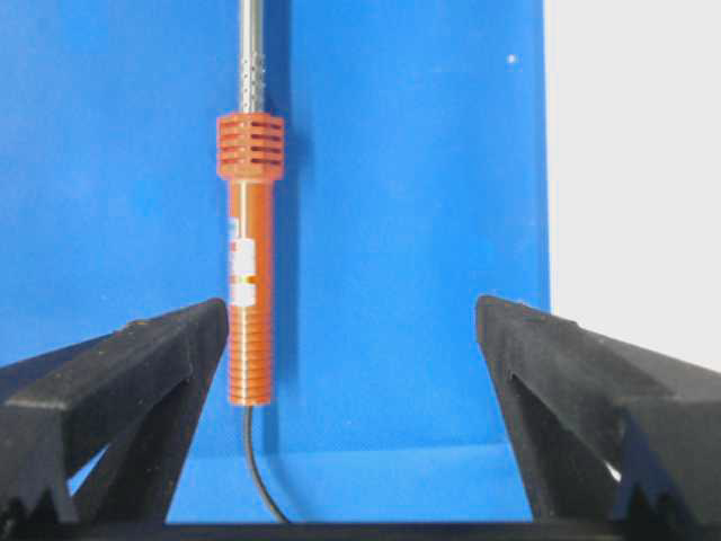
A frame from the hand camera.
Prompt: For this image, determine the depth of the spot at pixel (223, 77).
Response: 29 centimetres.

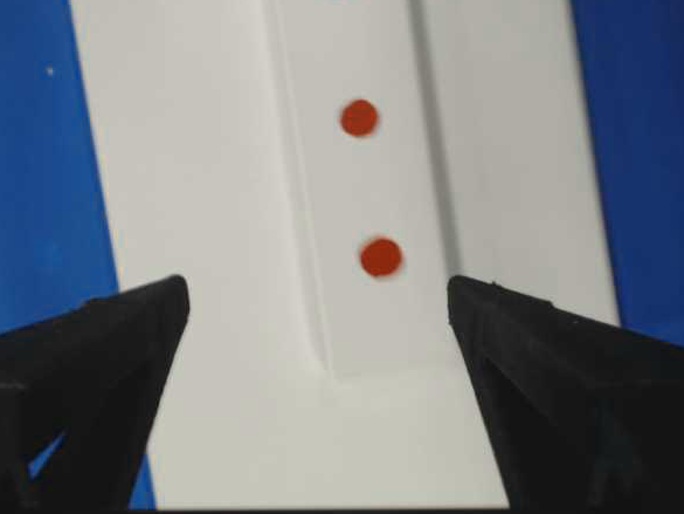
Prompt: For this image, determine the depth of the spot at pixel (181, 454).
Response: 34 centimetres.

